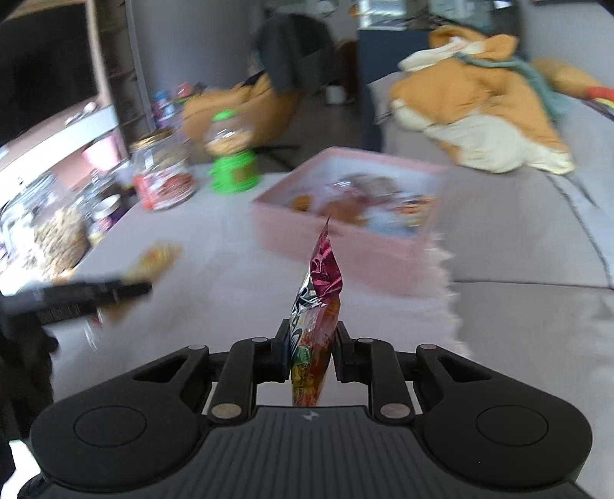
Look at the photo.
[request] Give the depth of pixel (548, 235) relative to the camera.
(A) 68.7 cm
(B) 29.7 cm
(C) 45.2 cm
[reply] C
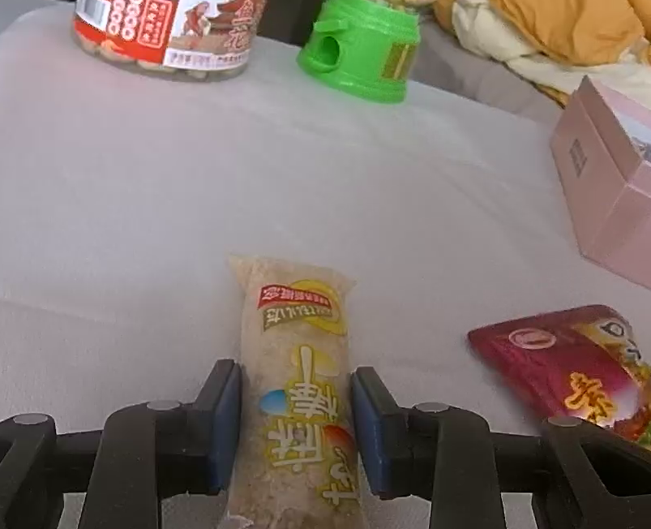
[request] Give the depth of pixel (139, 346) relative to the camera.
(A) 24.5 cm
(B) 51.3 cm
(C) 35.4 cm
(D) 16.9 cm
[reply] D
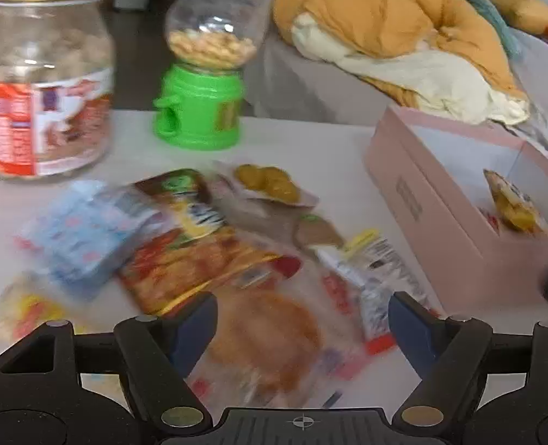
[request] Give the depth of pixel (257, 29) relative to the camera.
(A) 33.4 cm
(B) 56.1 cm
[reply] A
